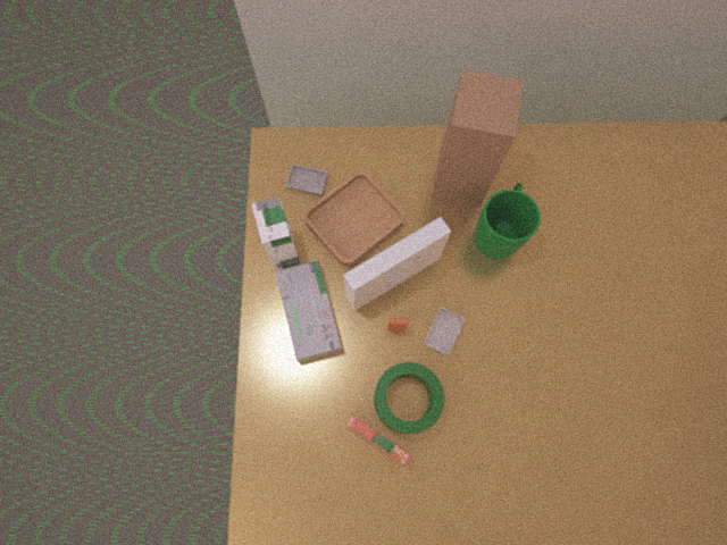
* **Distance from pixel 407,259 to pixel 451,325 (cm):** 17.5
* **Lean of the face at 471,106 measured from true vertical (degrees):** 90
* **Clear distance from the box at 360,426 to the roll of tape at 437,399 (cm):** 1.7
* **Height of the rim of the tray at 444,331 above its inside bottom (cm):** 0.9
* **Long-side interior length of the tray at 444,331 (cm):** 7.1
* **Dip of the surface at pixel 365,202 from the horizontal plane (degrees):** 0
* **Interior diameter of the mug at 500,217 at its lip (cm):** 8.9
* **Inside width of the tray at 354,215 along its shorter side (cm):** 12.4
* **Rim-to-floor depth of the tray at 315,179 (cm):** 0.8
